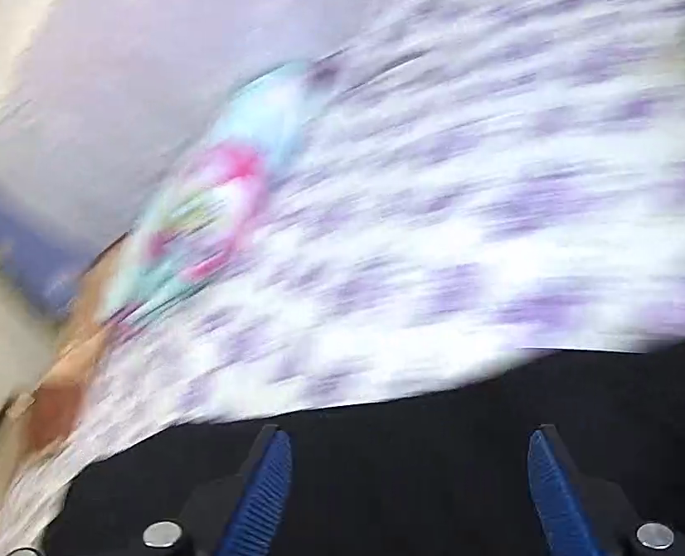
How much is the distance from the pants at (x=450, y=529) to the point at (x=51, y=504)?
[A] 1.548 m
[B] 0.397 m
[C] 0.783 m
C
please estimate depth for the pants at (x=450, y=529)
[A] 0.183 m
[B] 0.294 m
A
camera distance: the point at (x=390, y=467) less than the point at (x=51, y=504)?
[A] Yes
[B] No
A
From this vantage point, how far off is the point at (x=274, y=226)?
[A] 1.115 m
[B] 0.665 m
B
